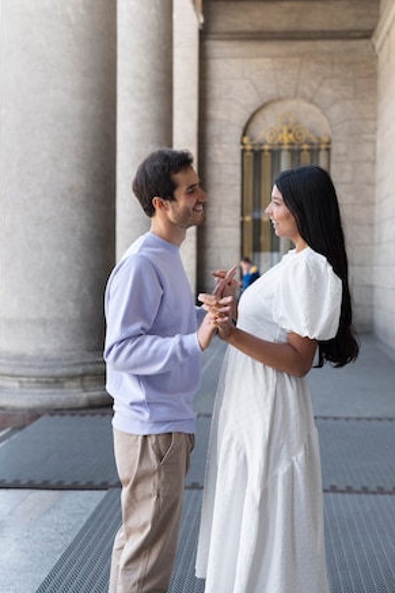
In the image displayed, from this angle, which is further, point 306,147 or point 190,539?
point 306,147

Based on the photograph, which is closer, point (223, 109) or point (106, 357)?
point (106, 357)

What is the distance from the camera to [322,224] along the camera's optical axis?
3.06 meters

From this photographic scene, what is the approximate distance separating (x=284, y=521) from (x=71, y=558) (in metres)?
1.94

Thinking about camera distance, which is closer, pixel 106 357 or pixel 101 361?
pixel 106 357

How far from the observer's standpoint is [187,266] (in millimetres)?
20297

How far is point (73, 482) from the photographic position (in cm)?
607

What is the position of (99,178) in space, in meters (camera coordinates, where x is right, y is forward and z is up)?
(-1.01, 8.92, 1.22)

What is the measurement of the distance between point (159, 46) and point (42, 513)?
10542 mm

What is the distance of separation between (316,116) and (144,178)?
18.3 metres

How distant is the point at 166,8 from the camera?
47.2ft

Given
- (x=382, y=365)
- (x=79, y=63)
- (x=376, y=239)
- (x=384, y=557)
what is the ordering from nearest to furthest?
(x=384, y=557), (x=79, y=63), (x=382, y=365), (x=376, y=239)

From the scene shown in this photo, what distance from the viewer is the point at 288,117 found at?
20.8 m

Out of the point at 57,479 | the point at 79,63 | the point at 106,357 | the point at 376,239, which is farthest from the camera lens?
the point at 376,239

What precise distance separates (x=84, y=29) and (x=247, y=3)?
13167mm

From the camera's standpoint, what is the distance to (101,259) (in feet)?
29.5

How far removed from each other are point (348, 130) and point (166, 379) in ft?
60.0

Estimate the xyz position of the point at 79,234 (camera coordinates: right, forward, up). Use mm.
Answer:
(-1201, 8765, 636)

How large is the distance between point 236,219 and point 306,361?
1802 centimetres

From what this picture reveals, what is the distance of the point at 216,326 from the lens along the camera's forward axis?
9.00 ft

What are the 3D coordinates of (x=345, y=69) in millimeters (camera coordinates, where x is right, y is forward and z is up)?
(3541, 20545, 5425)

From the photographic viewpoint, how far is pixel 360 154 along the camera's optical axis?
20394mm

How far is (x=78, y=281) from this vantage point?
8.79 metres
